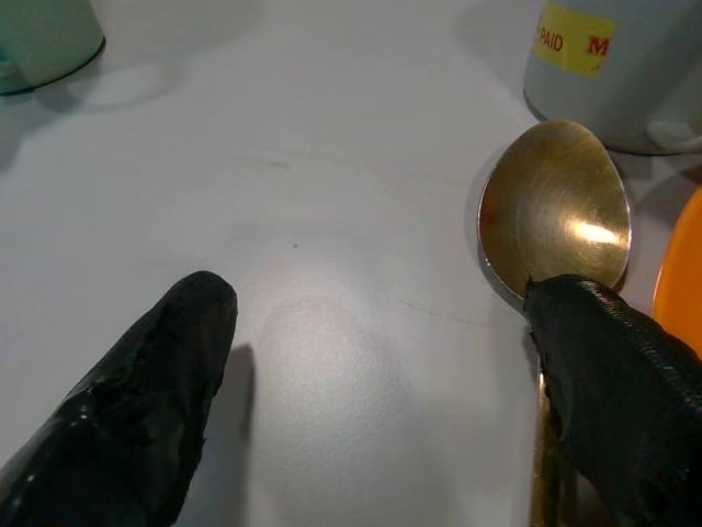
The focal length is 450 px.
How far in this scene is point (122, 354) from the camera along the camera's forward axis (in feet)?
0.219

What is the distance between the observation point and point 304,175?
0.151m

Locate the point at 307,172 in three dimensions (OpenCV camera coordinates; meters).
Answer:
(-0.014, -0.029, 0.151)

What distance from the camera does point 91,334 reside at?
0.115m

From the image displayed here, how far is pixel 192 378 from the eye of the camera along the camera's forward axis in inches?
3.03

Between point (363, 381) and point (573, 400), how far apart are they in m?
0.046

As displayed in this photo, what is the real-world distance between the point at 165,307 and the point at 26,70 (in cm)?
17.8

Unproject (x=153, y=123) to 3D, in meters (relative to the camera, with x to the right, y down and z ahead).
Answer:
(-0.076, -0.052, 0.171)

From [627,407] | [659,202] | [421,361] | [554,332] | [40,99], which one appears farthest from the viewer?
[40,99]

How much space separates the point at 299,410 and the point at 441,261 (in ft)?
0.186

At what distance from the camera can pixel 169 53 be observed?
20.5 centimetres

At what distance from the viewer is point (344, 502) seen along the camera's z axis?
91 mm

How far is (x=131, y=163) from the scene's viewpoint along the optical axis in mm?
157

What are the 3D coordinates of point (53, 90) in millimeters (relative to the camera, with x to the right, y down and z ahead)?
(-126, -72, 188)

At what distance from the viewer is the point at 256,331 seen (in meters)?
0.115

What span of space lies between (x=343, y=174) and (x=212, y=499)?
0.102m

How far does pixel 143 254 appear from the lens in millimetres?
131

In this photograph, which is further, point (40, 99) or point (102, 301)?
point (40, 99)

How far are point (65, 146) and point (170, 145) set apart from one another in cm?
3.9

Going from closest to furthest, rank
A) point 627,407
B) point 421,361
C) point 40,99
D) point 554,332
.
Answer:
point 627,407
point 554,332
point 421,361
point 40,99

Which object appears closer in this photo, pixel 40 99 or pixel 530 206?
pixel 530 206

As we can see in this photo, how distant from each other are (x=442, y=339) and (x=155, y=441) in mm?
71

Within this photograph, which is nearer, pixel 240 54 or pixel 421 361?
pixel 421 361
